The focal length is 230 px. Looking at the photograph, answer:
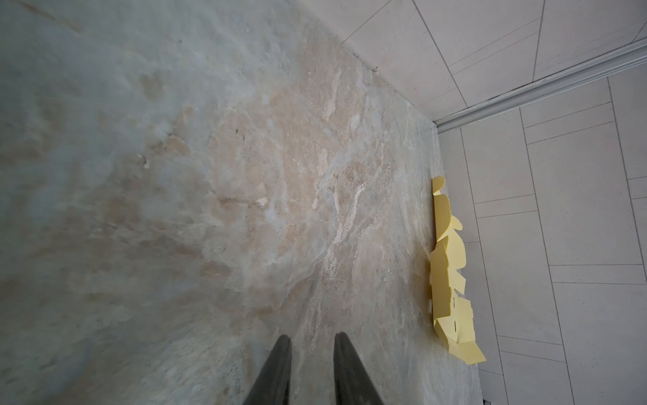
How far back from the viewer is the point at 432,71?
1.364ft

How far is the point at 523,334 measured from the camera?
1.890ft

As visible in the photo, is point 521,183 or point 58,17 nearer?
point 58,17

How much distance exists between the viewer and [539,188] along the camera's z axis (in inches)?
21.27

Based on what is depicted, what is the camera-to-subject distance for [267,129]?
16.6 centimetres

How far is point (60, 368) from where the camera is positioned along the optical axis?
0.080 metres

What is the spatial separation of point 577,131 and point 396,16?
52.2cm

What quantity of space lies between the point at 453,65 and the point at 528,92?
27.3cm

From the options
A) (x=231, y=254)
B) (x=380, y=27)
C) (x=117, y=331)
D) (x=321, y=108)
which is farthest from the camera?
(x=380, y=27)

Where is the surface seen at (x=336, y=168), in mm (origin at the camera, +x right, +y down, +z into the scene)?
(24, -43, 226)

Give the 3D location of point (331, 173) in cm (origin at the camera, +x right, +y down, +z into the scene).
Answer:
(1.8, -3.7, 21.9)

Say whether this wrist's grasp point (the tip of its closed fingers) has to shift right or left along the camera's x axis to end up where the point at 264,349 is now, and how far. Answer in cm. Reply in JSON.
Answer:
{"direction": "left", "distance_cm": 2.9}

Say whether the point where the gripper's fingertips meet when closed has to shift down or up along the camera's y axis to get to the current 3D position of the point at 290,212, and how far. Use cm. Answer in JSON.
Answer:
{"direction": "up", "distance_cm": 5.3}

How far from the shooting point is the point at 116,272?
95 mm

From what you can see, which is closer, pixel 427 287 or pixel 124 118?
pixel 124 118

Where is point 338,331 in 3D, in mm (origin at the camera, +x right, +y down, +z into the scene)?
(23, 94, 195)

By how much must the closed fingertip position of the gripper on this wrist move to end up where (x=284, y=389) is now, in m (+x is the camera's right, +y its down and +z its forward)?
(-0.008, 0.000, -0.024)

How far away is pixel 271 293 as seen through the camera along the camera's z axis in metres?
0.150

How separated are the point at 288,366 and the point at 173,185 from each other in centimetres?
9.6

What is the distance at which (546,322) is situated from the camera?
1.795 feet

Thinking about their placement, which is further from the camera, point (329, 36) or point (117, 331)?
point (329, 36)

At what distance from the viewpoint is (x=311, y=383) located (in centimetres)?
16.5

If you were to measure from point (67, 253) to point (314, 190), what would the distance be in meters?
0.149

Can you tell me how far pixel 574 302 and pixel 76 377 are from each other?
2.694 feet

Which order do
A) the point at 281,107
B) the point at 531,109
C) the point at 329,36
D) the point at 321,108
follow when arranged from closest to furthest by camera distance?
1. the point at 281,107
2. the point at 321,108
3. the point at 329,36
4. the point at 531,109

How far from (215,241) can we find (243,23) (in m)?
0.148

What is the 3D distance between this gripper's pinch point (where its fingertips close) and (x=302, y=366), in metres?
0.084
